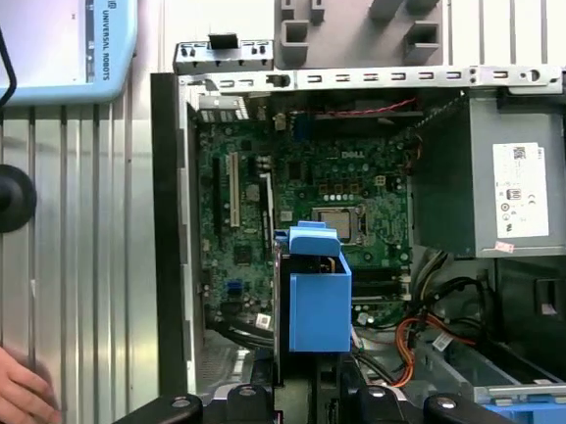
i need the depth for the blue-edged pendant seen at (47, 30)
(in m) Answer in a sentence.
The depth is 0.443 meters.
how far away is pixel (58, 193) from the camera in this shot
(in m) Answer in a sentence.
I'd say 0.471 meters.
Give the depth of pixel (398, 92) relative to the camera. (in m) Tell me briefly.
Around 0.308 meters.
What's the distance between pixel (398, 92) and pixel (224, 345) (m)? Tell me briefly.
~0.338 meters
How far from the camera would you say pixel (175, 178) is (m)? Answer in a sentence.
That's 0.300 meters.
